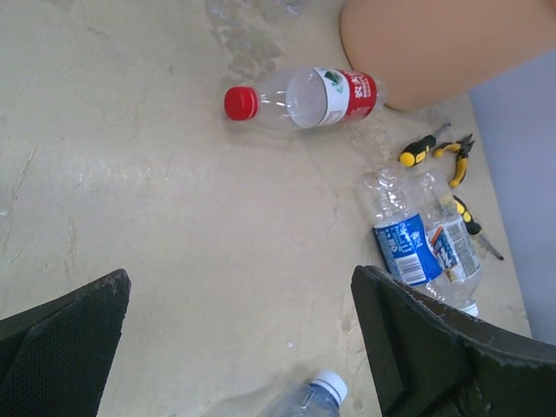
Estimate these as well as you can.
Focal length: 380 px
the spot at pixel (x=299, y=382) depth (from camera) = 35.8 cm.
the spot at pixel (x=371, y=33) range from camera = 49.6 cm.
the spot at pixel (x=184, y=384) range from camera = 29.5 cm.
nearest pick (the spot at pixel (x=274, y=187), the spot at pixel (x=54, y=122)) = The spot at pixel (x=54, y=122).
direct distance the spot at pixel (x=526, y=59)–the spot at pixel (x=54, y=122) = 49.5 cm.
the spot at pixel (x=526, y=59) camera depth = 43.6 cm.
